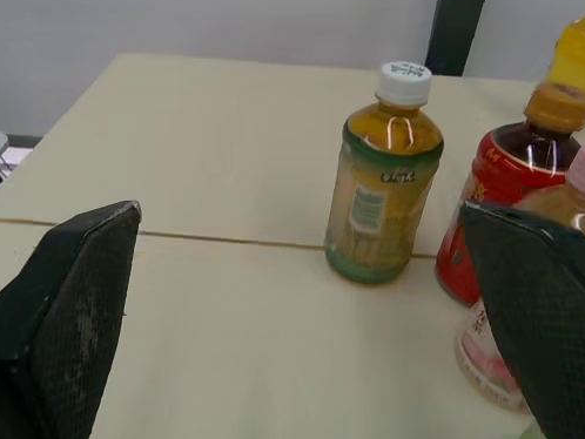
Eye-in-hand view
[request] Poking the red bottle at 525,157 so it moves toward the image's vertical centre line: right or left side?
(A) left (B) right
[reply] (B) right
[request] If the cap at 403,81 is tapped gently on its left side as the camera sees it, so it shifts a bit, are the red bottle at 525,157 and the cap at 403,81 closer together or further apart afterwards?
(A) closer together (B) further apart
[reply] (A) closer together
[request] Compared with the right side of the image, does the left side show more or less of the cap at 403,81?
(A) less (B) more
[reply] (A) less
